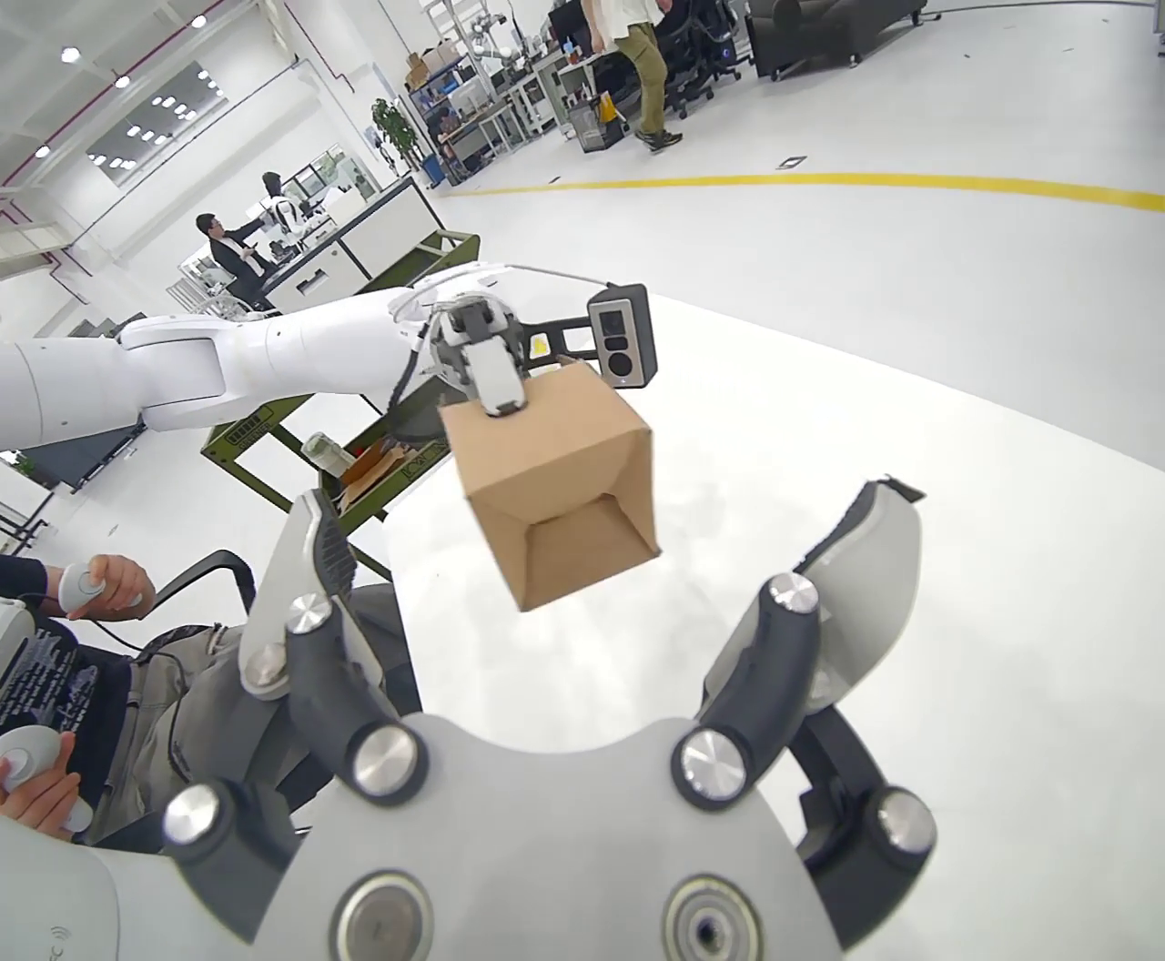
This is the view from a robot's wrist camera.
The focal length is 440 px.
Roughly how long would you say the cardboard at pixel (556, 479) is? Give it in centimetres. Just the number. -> 11.0
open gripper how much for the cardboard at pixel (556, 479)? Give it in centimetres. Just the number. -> 7.8
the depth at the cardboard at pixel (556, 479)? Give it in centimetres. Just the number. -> 18.5
